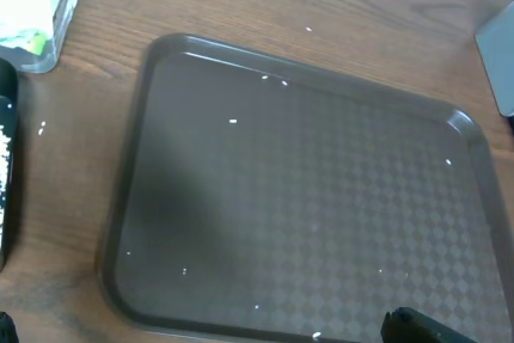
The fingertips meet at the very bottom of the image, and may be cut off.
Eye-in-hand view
1. How far are you from the black tray @ (308, 216)? Measure from the fingertips. [millimetres] Number only.
293
